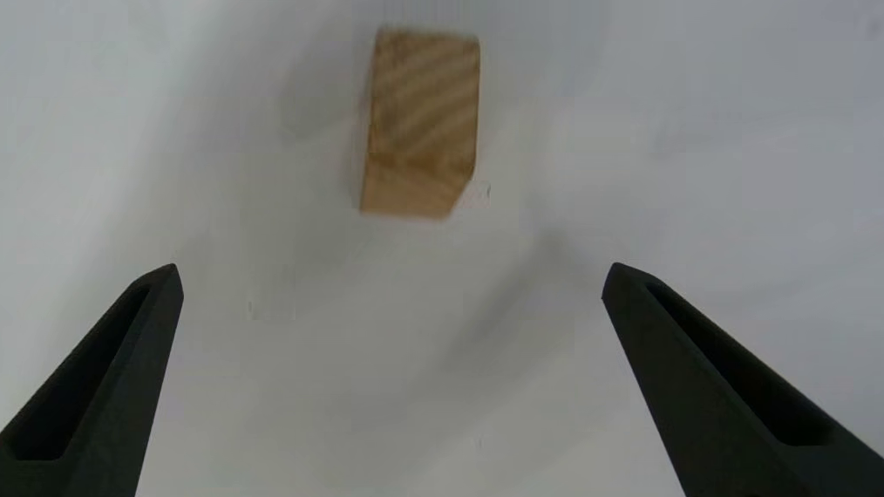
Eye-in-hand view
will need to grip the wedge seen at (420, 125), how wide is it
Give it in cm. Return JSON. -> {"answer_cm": 2.5}
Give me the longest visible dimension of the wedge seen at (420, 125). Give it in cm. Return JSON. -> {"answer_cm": 4.7}
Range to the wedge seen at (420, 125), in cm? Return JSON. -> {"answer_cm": 13.0}
